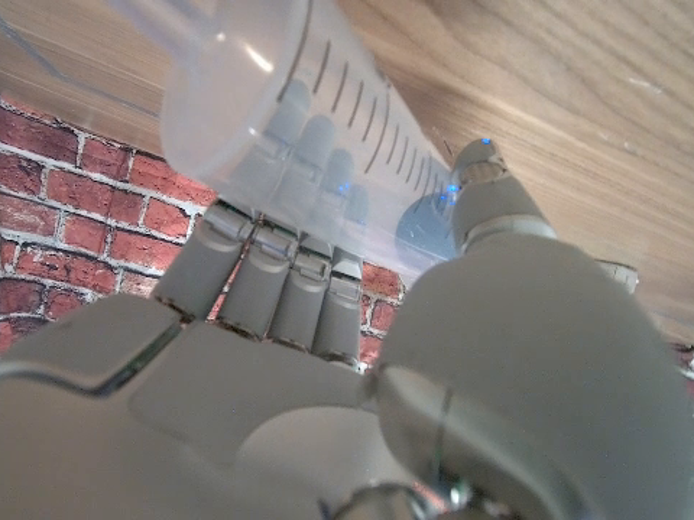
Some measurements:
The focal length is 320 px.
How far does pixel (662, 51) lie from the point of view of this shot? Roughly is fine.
It's roughly 14 centimeters from the lens.
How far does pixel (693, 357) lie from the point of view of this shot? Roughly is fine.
It's roughly 92 centimeters from the lens.
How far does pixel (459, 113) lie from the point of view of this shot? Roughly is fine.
It's roughly 20 centimeters from the lens.
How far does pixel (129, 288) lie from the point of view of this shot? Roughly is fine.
It's roughly 60 centimeters from the lens.
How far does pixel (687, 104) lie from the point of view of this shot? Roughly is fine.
It's roughly 16 centimeters from the lens.
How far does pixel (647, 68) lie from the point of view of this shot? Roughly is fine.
It's roughly 14 centimeters from the lens.
